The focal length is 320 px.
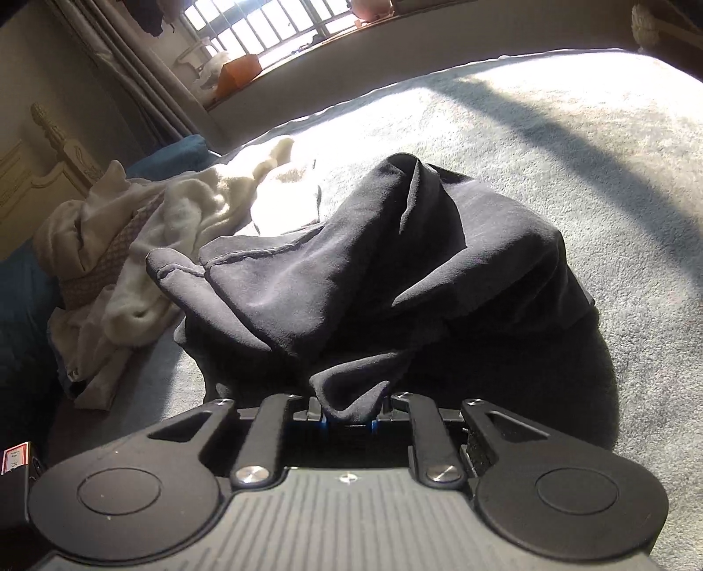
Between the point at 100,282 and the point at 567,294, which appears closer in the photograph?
the point at 567,294

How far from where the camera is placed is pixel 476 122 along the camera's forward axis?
37.9 centimetres

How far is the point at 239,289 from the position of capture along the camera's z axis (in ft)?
0.45

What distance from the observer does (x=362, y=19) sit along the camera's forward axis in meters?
1.22

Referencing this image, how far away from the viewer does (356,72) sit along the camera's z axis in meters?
1.18

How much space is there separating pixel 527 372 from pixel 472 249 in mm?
94

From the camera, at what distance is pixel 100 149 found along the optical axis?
1075 millimetres

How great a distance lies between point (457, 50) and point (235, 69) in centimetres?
106.2

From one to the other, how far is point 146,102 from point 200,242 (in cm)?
126.4

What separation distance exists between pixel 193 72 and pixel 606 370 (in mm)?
2519

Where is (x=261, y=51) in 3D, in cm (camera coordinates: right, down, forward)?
(-58.3, -166.0, 165.5)

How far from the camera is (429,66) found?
3.595ft

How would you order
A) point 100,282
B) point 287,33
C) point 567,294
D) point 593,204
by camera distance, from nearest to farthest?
1. point 567,294
2. point 593,204
3. point 100,282
4. point 287,33

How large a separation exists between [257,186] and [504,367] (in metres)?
0.48

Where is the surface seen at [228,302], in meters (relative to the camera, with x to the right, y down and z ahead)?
(-0.052, 0.001, 0.136)

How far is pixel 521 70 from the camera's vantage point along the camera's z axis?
1.465 feet

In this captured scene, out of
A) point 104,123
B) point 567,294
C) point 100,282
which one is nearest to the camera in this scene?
point 567,294

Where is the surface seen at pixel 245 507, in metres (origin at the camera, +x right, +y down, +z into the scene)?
(-0.019, 0.037, 0.048)

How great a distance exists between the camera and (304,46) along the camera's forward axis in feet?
5.14

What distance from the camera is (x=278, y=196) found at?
0.46m

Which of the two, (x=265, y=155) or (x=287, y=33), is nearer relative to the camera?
(x=265, y=155)

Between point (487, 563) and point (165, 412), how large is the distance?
14.04 inches

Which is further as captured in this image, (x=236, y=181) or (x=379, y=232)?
(x=236, y=181)
